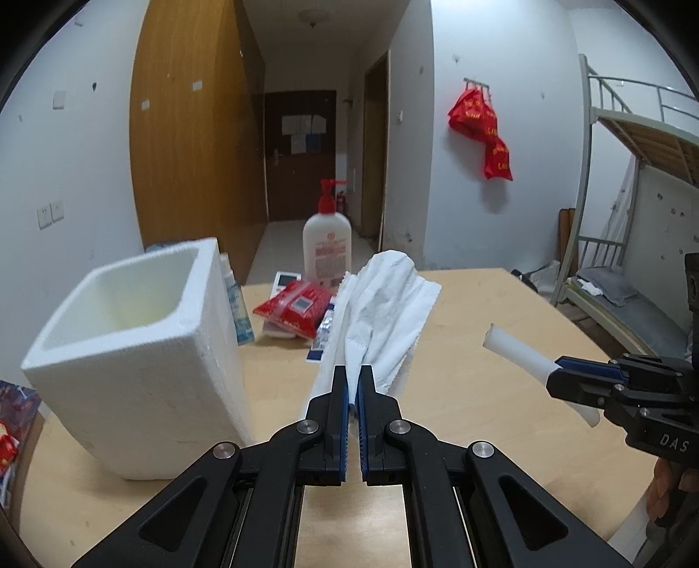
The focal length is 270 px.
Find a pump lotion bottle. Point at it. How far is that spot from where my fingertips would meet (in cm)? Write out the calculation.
Where the fingertips would meet: pixel (350, 374), depth ≈ 13.1 cm
Pump lotion bottle: pixel (328, 229), depth ≈ 40.9 cm
Forward = object depth - fingertip depth = 40.9 - 13.1 = 27.8 cm
Right of the fingertips ≈ -3.5 cm
Down from the fingertips ≈ -15.1 cm
Total distance = √(forward² + right² + down²) = √(27.8² + (-3.5)² + (-15.1)²) = 31.8 cm
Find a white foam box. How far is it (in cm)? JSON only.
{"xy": [136, 365], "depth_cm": 11.5}
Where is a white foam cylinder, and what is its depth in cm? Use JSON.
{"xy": [498, 342], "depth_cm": 14.2}
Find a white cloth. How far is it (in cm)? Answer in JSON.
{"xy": [384, 304], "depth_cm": 15.2}
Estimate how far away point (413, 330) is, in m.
0.157
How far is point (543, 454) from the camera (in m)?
0.199
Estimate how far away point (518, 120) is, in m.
1.277
